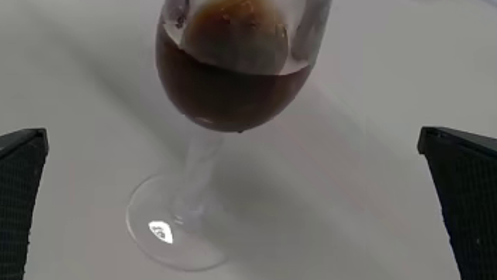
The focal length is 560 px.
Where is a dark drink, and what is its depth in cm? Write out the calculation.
Pixel: (230, 79)
Edge pixels: (157, 71), (285, 106)
Apparent size = √((285 - 157)² + (106 - 71)²) = 133 px
Actual size ≈ 5.6 cm
Distance from the camera = focal length · actual size / apparent size = 560 · 5.6 / 133 = 23.6 cm
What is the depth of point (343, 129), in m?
0.41
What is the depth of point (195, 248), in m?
0.31
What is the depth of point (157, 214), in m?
0.33
